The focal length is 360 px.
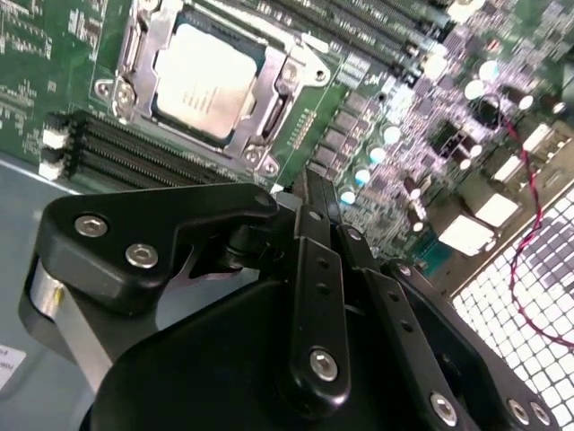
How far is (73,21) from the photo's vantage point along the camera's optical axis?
16.6 cm

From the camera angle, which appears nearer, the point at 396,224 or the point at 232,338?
the point at 232,338

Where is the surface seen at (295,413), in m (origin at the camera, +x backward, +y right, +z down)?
(-0.061, 0.002, 0.035)

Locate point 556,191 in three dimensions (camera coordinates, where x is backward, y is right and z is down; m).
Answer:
(-0.160, 0.123, -0.010)

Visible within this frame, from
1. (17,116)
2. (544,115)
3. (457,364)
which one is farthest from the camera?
(17,116)

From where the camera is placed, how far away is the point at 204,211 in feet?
0.317

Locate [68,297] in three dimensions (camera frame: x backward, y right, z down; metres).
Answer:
(-0.070, -0.044, 0.017)

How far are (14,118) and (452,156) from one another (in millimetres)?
237

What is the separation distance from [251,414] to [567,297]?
141 millimetres

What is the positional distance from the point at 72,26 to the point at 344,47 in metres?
0.130

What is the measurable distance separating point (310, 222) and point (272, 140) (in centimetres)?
8.3

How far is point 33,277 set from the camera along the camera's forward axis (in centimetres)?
7.6

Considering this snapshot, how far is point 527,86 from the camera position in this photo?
169 millimetres

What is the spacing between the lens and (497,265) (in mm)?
176

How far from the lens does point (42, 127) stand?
196 millimetres

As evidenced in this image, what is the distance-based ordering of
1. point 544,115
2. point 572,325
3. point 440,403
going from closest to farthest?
point 440,403, point 572,325, point 544,115

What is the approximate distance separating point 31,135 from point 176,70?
100 millimetres

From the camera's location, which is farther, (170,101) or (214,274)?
(170,101)

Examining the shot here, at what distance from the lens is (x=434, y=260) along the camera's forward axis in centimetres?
21.6

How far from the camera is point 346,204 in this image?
20.9 centimetres

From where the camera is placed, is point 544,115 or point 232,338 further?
point 544,115

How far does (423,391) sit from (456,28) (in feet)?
0.468

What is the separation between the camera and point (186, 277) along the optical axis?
0.330 ft
